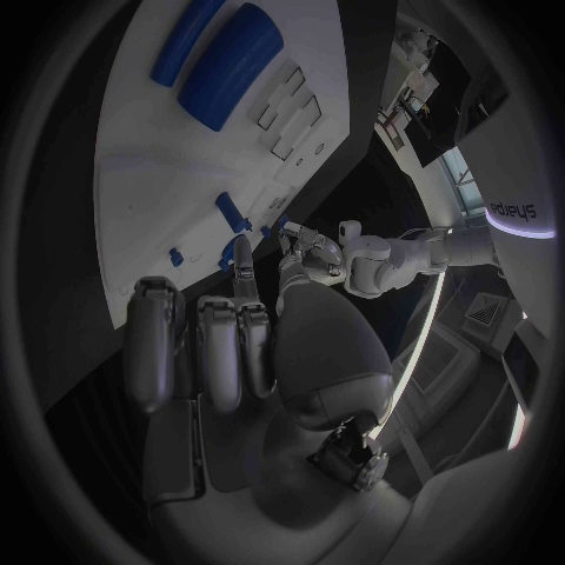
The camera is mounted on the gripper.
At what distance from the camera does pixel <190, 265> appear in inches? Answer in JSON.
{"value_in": 9}
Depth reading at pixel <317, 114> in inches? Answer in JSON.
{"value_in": 6}
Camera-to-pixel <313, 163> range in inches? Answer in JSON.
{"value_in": 11}
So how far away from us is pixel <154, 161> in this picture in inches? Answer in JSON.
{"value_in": 3}
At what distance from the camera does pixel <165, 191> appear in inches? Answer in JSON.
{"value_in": 4}
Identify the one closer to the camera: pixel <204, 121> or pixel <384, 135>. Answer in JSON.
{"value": "pixel <204, 121>"}
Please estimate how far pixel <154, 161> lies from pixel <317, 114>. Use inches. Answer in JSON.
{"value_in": 7}
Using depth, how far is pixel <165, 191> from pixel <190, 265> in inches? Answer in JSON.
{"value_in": 6}
